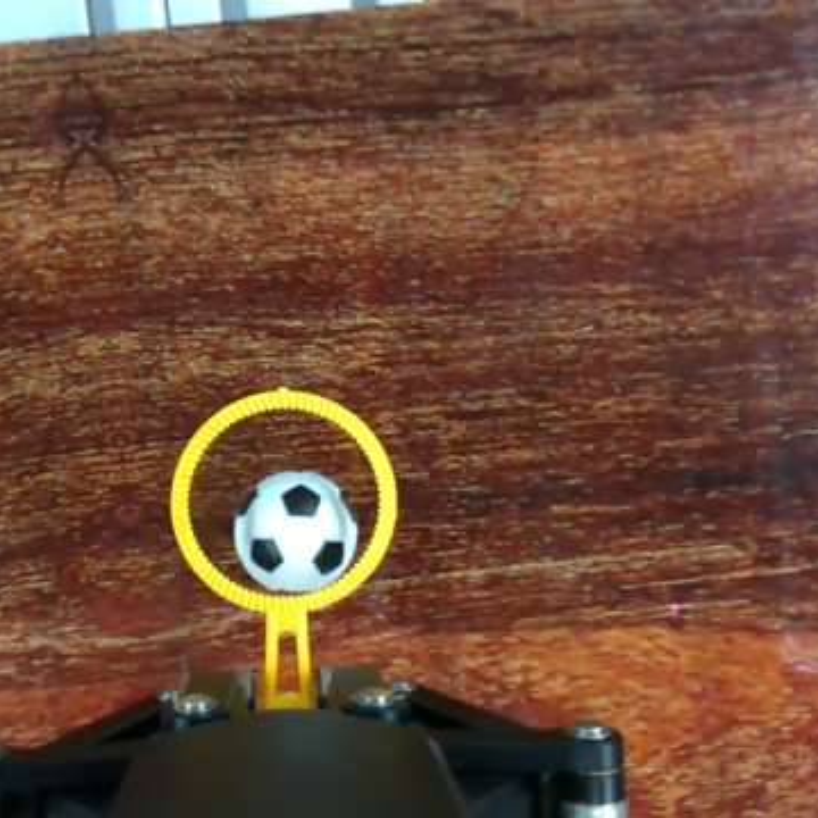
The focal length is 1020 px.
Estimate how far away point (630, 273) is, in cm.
31.5
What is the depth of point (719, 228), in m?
0.316
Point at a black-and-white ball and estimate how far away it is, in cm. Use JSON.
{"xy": [296, 532], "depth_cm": 27.9}
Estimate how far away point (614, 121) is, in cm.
31.4
